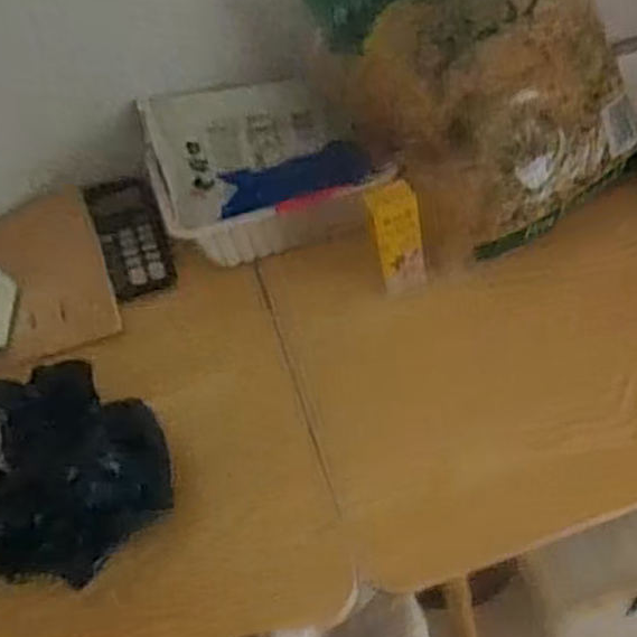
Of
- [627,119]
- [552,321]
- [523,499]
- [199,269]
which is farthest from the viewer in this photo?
[199,269]

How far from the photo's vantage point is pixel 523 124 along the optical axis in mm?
789

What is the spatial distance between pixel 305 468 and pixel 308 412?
6.4 cm

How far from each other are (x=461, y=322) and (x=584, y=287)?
5.66 inches

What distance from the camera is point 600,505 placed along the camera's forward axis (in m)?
0.686

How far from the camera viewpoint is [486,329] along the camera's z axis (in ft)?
2.591

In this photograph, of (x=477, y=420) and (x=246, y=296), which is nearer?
(x=477, y=420)

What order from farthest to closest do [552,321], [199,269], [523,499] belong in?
[199,269]
[552,321]
[523,499]

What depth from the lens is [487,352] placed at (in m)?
0.772

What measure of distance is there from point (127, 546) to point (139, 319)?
0.909 ft

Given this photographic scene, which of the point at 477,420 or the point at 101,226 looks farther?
the point at 101,226

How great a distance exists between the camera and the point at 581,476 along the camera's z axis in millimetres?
695

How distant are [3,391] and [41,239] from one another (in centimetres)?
27.3

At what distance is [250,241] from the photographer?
902 mm

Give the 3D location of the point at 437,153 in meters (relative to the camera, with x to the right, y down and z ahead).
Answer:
(0.134, -0.172, 0.828)

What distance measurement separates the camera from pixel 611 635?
98.0 cm

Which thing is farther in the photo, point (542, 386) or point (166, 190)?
point (166, 190)

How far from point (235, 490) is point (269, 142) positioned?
420 mm

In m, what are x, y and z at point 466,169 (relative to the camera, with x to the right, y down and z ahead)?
(0.163, -0.155, 0.812)

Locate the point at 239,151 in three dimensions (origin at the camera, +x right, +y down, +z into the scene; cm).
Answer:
(-7.7, -18.3, 94.8)

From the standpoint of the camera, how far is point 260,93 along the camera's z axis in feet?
3.084

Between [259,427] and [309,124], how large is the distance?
1.207ft

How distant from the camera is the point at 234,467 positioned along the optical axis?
742 mm
